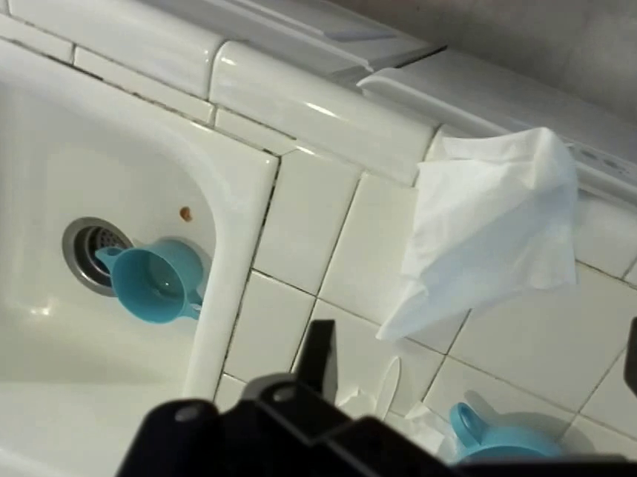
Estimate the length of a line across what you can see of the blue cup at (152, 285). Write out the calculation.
Actual size ≈ 9.3 cm
Edges: (147, 246), (158, 323)
Size in the image = √((158 − 147)² + (323 − 246)²) = 78 px
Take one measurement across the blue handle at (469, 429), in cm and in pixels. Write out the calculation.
Actual size ≈ 3.1 cm
Edges: (450, 410), (481, 440)
Size in the image = √((481 − 450)² + (440 − 410)²) = 43 px
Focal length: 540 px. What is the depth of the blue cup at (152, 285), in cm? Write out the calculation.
Depth = focal length × actual size ÷ size in the image = 540 × 9.3 ÷ 78 = 64.4 cm
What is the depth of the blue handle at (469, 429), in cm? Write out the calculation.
Depth = focal length × actual size ÷ size in the image = 540 × 3.1 ÷ 43 = 38.9 cm
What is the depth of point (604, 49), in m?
1.117
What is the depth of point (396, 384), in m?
0.444
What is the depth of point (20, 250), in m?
0.738
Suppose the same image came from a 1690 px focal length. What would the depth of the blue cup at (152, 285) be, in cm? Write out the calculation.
Depth = focal length × actual size ÷ size in the image = 1690 × 9.3 ÷ 78 = 201.5 cm
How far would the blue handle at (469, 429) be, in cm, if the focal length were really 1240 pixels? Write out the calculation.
Depth = focal length × actual size ÷ size in the image = 1240 × 3.1 ÷ 43 = 89.4 cm
